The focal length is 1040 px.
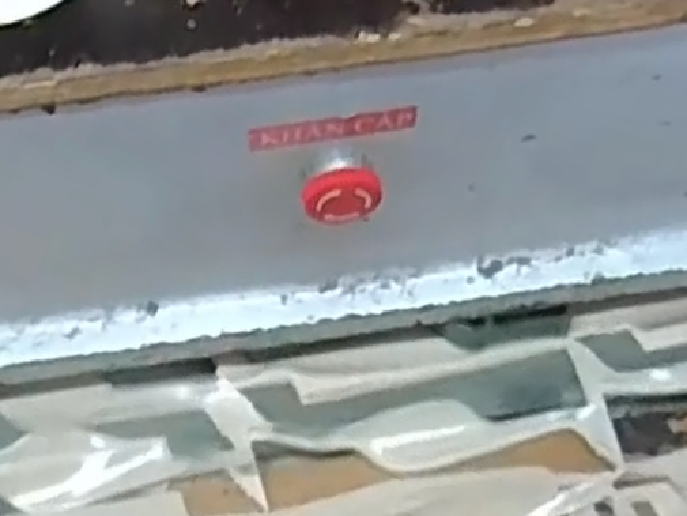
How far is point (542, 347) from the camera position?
66.3cm

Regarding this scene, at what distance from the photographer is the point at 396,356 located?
0.664m

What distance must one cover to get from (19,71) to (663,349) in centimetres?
43.1

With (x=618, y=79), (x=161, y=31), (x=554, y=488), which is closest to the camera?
(x=161, y=31)

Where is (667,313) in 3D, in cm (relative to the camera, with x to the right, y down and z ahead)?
(20.1, 3.4, 67.1)

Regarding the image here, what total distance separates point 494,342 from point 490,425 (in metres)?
0.054

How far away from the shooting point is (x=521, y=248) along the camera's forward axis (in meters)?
0.630

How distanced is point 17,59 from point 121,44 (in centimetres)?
4.5

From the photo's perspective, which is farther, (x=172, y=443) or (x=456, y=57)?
(x=172, y=443)

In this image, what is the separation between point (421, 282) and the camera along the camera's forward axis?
623 mm

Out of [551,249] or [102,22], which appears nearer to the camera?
[102,22]

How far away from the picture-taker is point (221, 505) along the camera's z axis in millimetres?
622

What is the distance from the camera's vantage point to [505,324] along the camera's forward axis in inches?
26.27

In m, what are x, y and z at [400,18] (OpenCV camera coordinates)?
(0.024, -0.102, 0.443)

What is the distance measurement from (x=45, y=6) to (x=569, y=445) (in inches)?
15.54

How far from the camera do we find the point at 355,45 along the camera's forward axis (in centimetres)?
44.0

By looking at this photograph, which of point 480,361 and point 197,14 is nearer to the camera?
point 197,14

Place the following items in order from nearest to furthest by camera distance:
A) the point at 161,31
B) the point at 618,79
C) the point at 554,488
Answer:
1. the point at 161,31
2. the point at 618,79
3. the point at 554,488

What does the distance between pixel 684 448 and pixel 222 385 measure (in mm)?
279

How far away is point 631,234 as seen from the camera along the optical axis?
633mm

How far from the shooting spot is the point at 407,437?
0.629m

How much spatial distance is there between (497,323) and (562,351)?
0.050 m

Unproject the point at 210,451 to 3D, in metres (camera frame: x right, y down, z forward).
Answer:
(-0.079, 0.114, 0.620)
